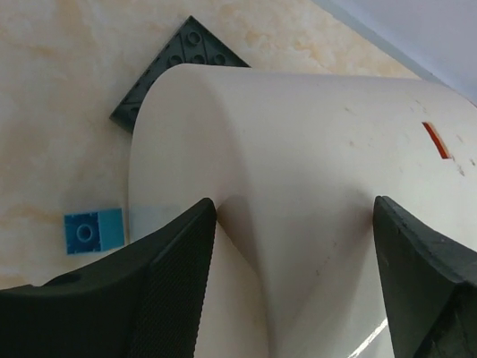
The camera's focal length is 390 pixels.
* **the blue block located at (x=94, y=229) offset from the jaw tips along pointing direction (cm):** 6.5
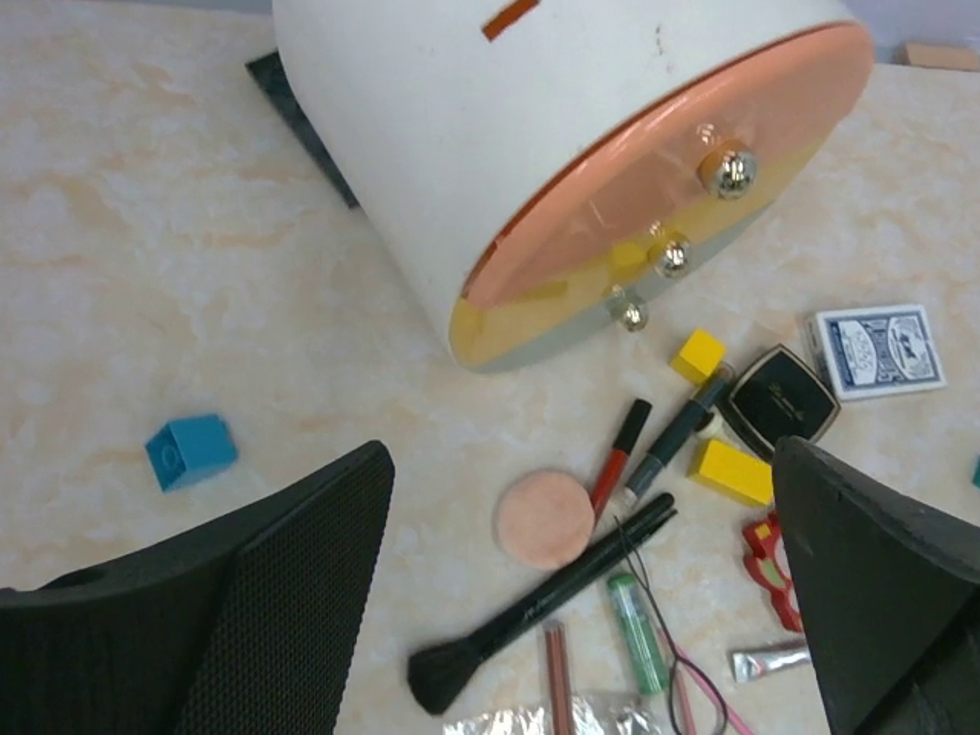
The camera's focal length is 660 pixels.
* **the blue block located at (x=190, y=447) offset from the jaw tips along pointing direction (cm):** 11.9
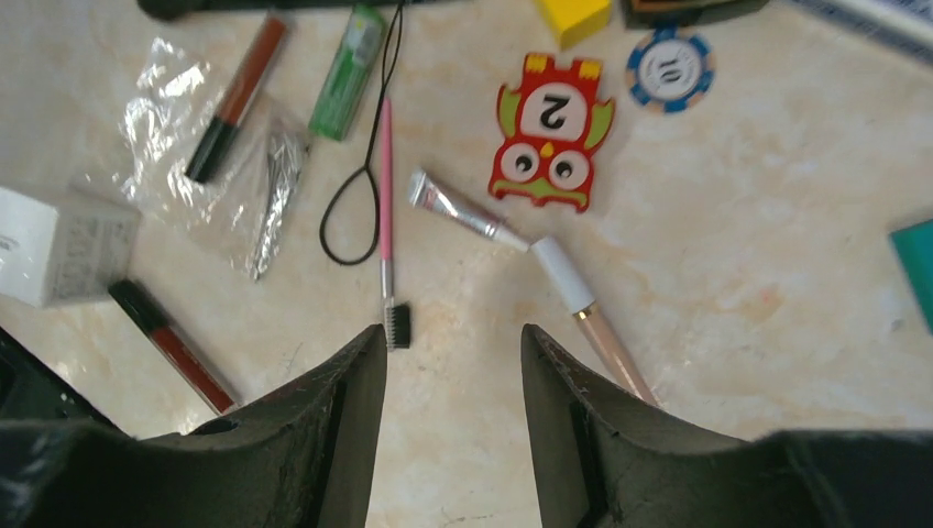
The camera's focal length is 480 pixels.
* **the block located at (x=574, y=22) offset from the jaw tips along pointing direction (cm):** 14.0
